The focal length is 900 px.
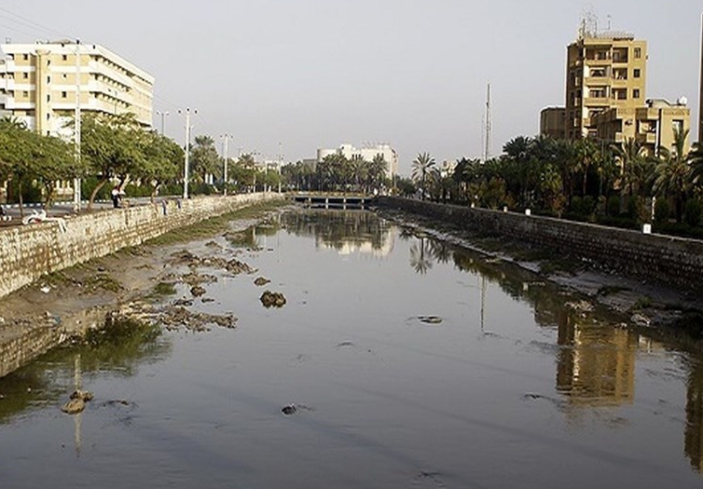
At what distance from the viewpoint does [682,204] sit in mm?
51515

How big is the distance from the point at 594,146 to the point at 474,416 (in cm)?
5509

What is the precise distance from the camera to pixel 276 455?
15.0 meters

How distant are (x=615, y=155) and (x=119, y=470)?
205ft

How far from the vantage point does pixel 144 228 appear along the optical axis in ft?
180

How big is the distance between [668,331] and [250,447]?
57.5ft

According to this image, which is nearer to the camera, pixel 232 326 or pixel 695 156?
pixel 232 326

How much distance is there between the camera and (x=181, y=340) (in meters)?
25.3

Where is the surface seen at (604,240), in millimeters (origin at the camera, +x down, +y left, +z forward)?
(-188, -12814, 45724)

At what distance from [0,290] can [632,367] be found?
722 inches

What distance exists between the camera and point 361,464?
1470cm

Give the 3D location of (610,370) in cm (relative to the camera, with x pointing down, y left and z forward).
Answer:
(318, -654, 2282)

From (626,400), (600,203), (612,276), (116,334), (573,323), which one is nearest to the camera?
(626,400)

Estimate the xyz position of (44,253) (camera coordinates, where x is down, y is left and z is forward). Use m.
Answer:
(0.33, 10.98, 32.16)

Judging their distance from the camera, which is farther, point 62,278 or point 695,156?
point 695,156

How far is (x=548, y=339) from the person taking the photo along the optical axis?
90.9 ft

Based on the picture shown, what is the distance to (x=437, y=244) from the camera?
72975 mm

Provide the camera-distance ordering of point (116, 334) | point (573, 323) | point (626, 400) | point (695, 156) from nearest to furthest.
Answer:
1. point (626, 400)
2. point (116, 334)
3. point (573, 323)
4. point (695, 156)

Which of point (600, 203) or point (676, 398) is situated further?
point (600, 203)

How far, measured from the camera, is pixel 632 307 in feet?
108

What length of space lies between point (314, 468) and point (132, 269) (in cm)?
2832

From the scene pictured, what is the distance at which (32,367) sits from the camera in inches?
819

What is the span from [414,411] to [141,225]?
1506 inches
